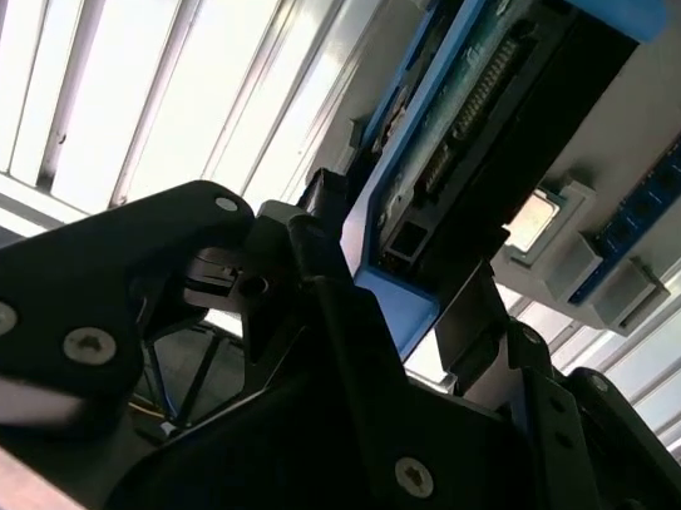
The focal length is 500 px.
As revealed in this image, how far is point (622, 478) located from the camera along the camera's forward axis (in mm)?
93

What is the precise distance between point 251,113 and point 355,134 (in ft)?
0.194

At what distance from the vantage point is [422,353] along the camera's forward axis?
33.1 centimetres

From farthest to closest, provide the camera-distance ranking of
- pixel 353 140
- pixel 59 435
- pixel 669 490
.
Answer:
pixel 353 140 → pixel 669 490 → pixel 59 435

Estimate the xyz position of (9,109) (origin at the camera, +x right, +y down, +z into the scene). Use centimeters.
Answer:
(-17.5, -7.7, 27.0)

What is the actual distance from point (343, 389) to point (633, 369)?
12.80 inches

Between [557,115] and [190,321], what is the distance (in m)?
0.083

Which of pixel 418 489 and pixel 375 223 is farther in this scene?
pixel 375 223

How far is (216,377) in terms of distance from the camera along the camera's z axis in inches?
57.65

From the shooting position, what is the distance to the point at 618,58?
0.090 meters

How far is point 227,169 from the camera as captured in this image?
277 millimetres

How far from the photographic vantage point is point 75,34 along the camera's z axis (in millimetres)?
247

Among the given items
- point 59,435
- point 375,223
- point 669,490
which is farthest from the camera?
point 375,223

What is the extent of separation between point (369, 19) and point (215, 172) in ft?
0.376

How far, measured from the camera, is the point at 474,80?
0.102m

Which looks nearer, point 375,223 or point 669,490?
point 669,490

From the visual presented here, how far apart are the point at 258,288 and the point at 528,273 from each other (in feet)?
0.707

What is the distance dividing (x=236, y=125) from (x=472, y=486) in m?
0.229

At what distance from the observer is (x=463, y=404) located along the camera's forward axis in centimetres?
9.0

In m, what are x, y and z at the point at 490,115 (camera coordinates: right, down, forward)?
(0.030, -0.028, 0.098)

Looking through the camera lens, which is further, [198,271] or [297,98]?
[297,98]

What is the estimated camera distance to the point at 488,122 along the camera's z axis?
99mm

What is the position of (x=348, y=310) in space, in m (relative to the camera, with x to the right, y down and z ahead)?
(0.001, 0.010, 0.088)
